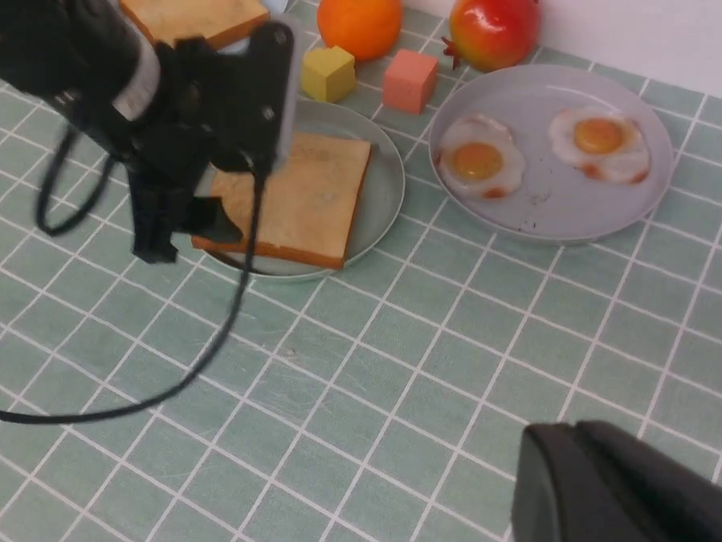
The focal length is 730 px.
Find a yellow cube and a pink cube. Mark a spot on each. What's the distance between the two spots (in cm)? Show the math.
Yellow cube: pixel (328, 72), depth ≈ 62.8 cm
Pink cube: pixel (410, 80), depth ≈ 62.2 cm
Gap across the image ≈ 7.0 cm
Depth gap = 62.8 − 62.2 = 0.6 cm
Straight-line distance = √(gap across the image² + depth gap²) = √(7.0² + 0.6²) = 7.0 cm
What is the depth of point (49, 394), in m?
0.53
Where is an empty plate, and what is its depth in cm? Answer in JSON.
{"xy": [384, 194], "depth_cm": 59.4}
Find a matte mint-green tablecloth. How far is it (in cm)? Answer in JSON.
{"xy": [391, 402], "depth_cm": 50.3}
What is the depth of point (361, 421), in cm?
49.7
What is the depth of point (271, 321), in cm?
54.6
